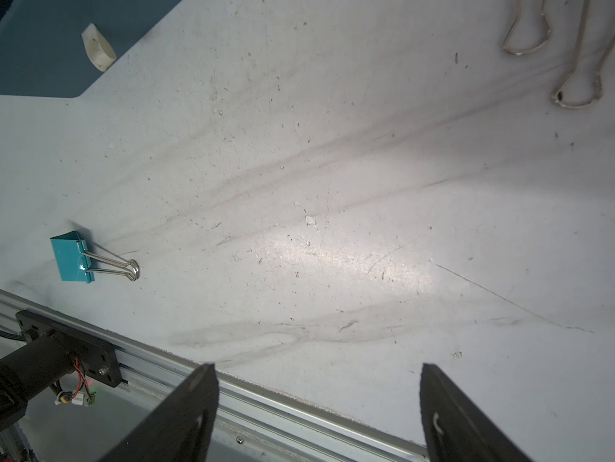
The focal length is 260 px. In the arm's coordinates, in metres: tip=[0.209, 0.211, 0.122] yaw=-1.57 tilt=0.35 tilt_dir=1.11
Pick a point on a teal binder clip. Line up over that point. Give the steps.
Teal binder clip: pixel (72, 255)
Spot straight below the gripper: (366, 258)
Gap right in the picture ~ -0.318 m
Gap up in the picture ~ -0.037 m
Picture right, in the arm's axes = (cos(yaw), sin(yaw)) = (cos(-1.57), sin(-1.57)) = (0.001, -1.000)
Picture up, in the arm's axes = (-sin(yaw), cos(yaw)) = (1.000, 0.001)
Move = gap right * picture right + gap up * picture up = -0.318 * (0.001, -1.000) + (-0.037) * (1.000, 0.001) = (-0.037, 0.318) m
Goal = tip + move = (0.209, 0.211) + (-0.037, 0.318) = (0.172, 0.529) m
Length of the move = sqrt((-0.037)**2 + 0.318**2) = 0.320 m
Already lined up (within 0.02 m)? 0.320 >= 0.02, so no
